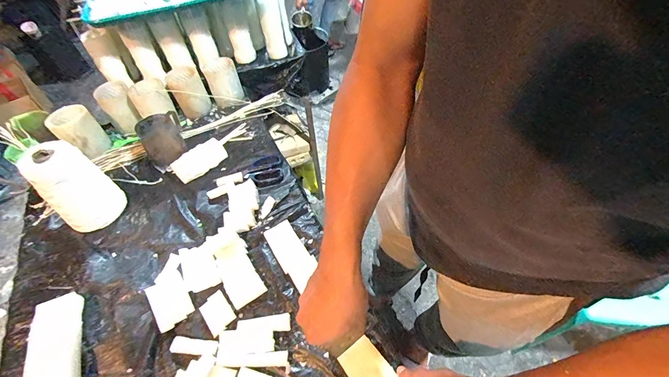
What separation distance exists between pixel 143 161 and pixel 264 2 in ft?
1.816

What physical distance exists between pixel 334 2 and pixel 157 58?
1870 millimetres

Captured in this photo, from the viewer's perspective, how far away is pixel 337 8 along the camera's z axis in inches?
96.27

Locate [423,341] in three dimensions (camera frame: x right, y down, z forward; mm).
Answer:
(307, 527, 1078)

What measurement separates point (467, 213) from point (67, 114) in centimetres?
97.3

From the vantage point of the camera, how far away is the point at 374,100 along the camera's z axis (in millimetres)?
341

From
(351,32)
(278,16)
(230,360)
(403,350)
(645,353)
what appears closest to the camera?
(645,353)

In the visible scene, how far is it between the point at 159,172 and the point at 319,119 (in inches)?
52.40

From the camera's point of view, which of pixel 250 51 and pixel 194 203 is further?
pixel 250 51

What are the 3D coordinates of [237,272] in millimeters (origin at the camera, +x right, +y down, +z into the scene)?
(-192, 165, 619)

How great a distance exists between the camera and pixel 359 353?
50.1 centimetres

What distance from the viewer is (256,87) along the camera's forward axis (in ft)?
3.761

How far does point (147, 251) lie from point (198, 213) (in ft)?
0.413

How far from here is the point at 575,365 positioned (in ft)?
1.078

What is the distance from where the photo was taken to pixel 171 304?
581 millimetres

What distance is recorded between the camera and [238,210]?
0.702m

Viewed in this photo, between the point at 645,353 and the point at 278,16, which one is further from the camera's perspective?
the point at 278,16

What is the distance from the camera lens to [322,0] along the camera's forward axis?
2.247 metres

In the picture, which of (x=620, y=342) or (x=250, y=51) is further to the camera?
(x=250, y=51)

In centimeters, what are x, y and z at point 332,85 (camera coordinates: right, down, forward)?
(-1.3, -74.6, 227.2)

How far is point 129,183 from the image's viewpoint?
799mm

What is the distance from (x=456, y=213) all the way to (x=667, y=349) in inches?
8.72

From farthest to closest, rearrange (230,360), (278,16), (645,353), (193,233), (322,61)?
(322,61) > (278,16) > (193,233) > (230,360) > (645,353)
